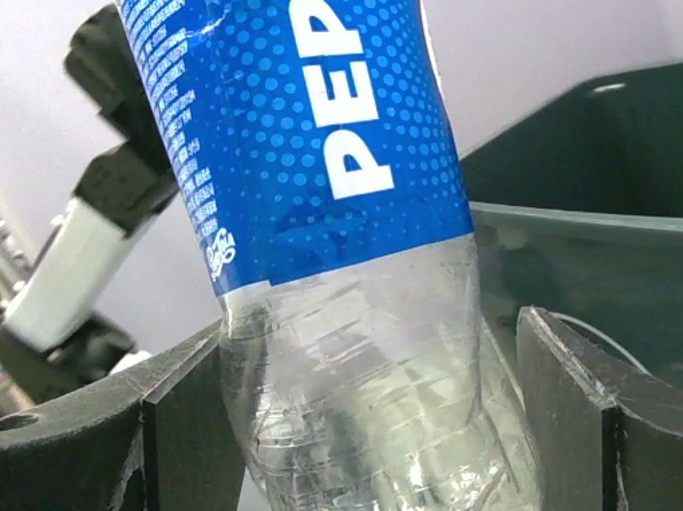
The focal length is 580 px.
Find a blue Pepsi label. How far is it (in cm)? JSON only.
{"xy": [272, 12], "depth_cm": 10.0}
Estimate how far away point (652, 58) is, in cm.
94.3
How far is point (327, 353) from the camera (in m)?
0.10
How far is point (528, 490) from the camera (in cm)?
11.2
